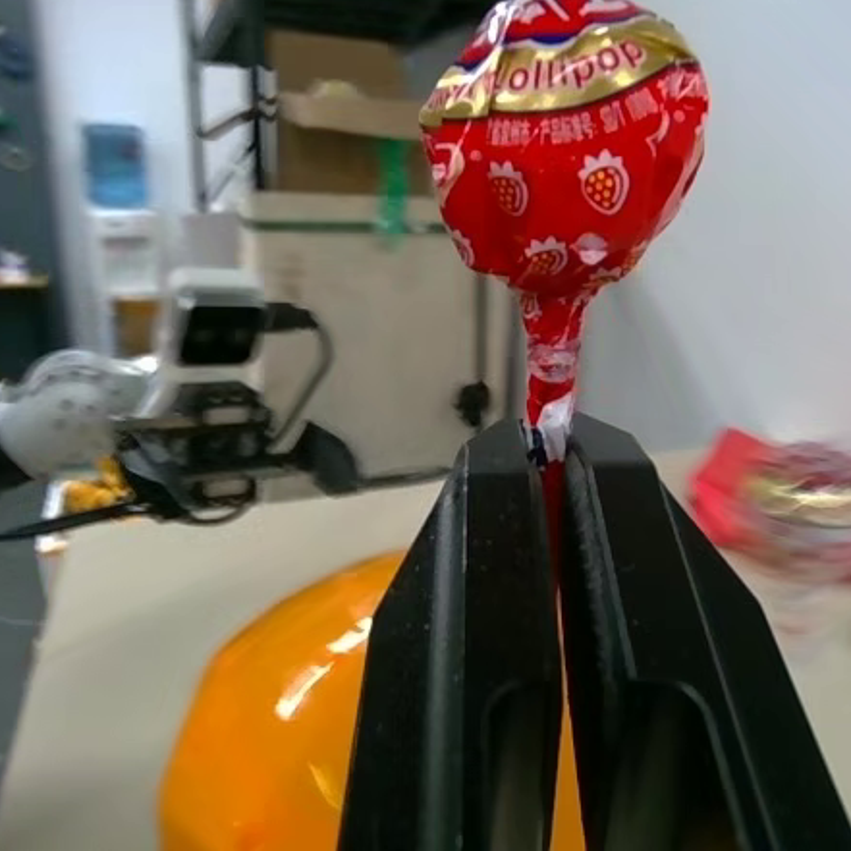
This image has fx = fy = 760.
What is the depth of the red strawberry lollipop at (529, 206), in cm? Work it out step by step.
Actual size ≈ 2.8 cm
Edge pixels: (428, 158), (639, 258)
Size in the image = √((639 − 428)² + (258 − 158)²) = 233 px
Depth = focal length × actual size ÷ size in the image = 760 × 2.8 ÷ 233 = 9.1 cm
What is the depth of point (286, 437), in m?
0.409
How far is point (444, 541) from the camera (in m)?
0.070
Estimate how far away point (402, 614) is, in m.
0.064
